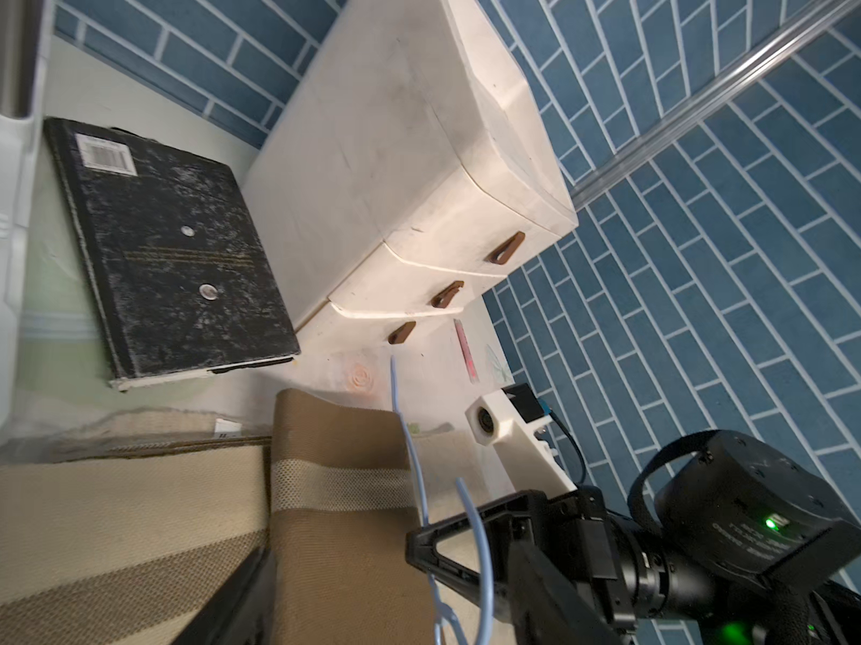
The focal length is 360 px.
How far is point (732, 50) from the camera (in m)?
0.569
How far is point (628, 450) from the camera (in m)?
0.654
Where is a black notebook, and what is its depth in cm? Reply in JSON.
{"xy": [194, 316], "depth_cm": 29.4}
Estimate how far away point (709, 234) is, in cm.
60.3
